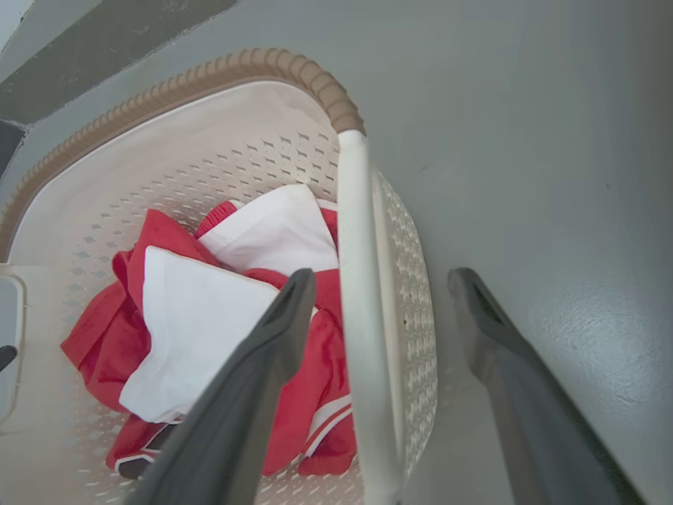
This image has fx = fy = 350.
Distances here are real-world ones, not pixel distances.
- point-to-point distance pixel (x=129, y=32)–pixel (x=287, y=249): 0.401 m
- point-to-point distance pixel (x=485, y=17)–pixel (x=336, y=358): 0.266 m
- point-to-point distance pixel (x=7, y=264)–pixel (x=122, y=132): 0.129 m
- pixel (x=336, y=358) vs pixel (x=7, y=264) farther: Pixel (x=7, y=264)
